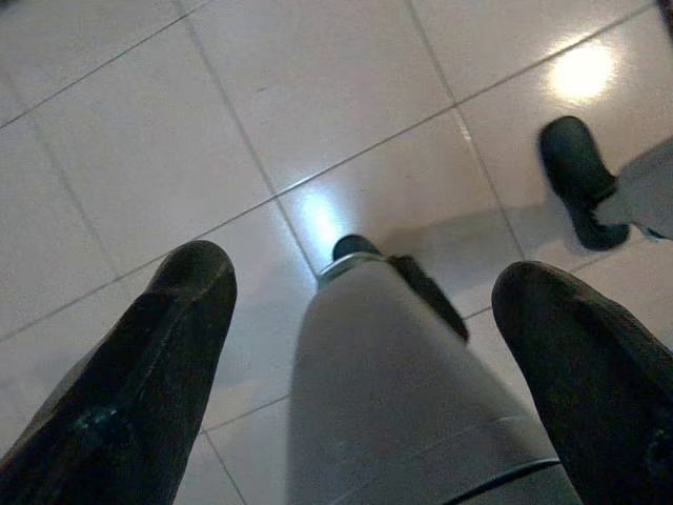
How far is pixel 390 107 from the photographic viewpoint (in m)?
0.592

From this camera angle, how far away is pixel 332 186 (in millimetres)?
623

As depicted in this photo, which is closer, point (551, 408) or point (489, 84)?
point (551, 408)

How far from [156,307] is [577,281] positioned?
81 mm

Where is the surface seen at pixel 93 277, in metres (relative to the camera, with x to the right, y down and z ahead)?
(-0.386, 0.039, 0.673)

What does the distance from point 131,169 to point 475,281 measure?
541 mm

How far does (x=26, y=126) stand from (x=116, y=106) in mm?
149

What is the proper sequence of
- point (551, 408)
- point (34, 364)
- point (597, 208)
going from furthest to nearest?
point (34, 364)
point (597, 208)
point (551, 408)

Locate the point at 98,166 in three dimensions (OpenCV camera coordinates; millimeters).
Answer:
(-360, -130, 642)

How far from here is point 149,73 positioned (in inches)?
24.14

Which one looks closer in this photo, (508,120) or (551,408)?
(551,408)

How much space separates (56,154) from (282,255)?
1.241 ft

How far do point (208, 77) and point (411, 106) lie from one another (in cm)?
29.2

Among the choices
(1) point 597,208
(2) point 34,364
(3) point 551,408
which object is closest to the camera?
(3) point 551,408

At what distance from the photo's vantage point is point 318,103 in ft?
1.963

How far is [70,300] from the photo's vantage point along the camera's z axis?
68.6 centimetres

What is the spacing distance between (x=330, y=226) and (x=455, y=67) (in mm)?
280

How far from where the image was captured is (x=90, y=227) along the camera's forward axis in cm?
65.8

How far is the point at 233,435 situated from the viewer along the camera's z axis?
27.91 inches

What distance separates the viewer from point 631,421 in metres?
0.062

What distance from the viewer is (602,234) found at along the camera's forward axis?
0.562m

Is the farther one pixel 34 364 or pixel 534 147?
pixel 34 364

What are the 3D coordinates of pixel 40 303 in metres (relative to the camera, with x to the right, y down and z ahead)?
(-0.482, 0.083, 0.690)
